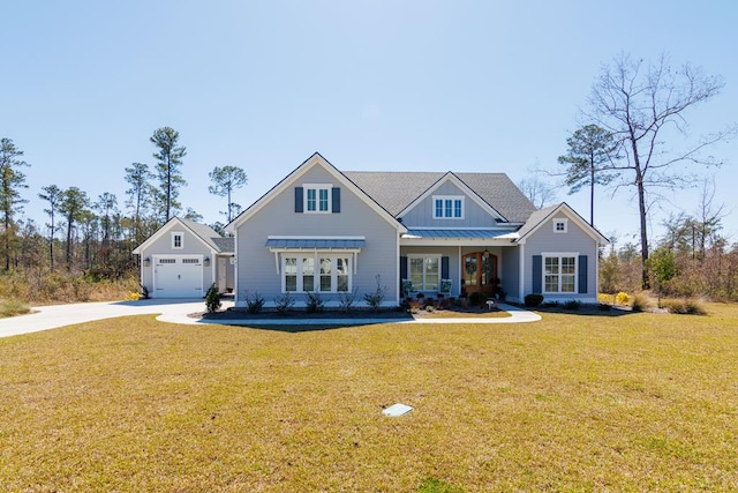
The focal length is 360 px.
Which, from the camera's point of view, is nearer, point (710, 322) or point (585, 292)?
point (710, 322)

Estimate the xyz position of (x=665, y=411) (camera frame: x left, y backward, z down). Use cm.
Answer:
(-406, -491, 225)

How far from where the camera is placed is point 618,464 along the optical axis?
364 cm

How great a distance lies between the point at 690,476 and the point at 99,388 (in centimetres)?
780

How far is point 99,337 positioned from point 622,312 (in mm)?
18849

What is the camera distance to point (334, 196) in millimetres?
15680

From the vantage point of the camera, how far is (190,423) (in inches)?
180

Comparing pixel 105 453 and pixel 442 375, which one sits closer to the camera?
pixel 105 453

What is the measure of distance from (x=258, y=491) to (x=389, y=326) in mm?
8958

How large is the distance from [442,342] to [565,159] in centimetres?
2845

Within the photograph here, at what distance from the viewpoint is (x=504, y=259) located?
768 inches

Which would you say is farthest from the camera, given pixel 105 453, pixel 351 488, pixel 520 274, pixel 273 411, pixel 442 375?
pixel 520 274

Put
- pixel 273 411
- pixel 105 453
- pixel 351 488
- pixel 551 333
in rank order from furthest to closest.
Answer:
pixel 551 333
pixel 273 411
pixel 105 453
pixel 351 488

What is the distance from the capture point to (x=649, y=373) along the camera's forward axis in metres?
6.63

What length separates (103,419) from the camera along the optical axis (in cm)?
468

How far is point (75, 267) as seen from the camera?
27.4 metres

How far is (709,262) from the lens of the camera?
20266 mm

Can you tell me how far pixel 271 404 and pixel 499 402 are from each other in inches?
130

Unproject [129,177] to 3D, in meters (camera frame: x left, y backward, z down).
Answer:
(24.53, -36.88, -7.09)

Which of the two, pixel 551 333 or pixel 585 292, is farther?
pixel 585 292

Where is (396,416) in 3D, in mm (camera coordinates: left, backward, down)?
(-360, -4773, 2249)

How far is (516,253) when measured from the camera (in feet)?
59.5

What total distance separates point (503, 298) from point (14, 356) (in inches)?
731
